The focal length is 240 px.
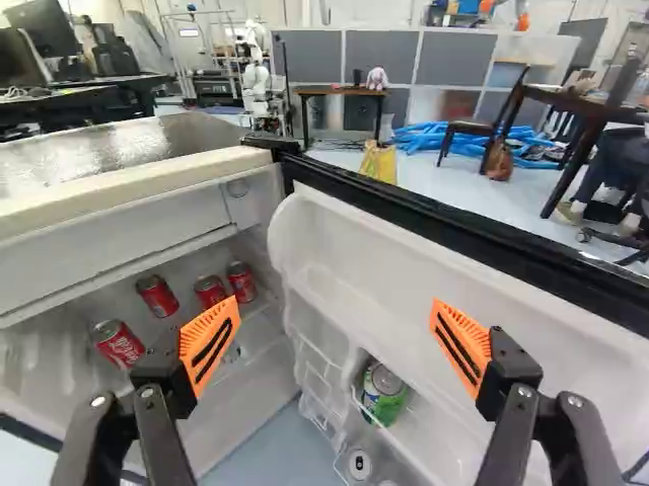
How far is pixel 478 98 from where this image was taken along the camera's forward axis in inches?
116.31

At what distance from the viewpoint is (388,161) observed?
2045 millimetres

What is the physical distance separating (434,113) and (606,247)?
2.44 m

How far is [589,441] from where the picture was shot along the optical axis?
3.25 inches

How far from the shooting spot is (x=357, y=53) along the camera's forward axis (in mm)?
2828

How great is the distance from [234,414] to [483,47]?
3.89 m

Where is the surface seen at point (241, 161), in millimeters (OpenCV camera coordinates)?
(-124, -122, 323)

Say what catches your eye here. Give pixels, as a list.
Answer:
- fridge door (350, 278)
- green can (385, 397)
- red can (119, 344)

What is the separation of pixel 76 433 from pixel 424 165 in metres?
2.96

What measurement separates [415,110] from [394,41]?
31.13 inches

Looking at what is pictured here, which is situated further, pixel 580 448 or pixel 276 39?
pixel 276 39

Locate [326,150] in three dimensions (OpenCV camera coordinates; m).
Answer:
(-0.109, -1.318, 3.111)

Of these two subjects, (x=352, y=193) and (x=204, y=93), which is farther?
(x=204, y=93)

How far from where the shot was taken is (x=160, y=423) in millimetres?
91

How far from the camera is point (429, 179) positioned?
2.35 metres

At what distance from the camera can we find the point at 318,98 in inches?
128.82

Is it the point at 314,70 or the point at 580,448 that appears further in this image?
the point at 314,70

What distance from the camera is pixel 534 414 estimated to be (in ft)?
0.31
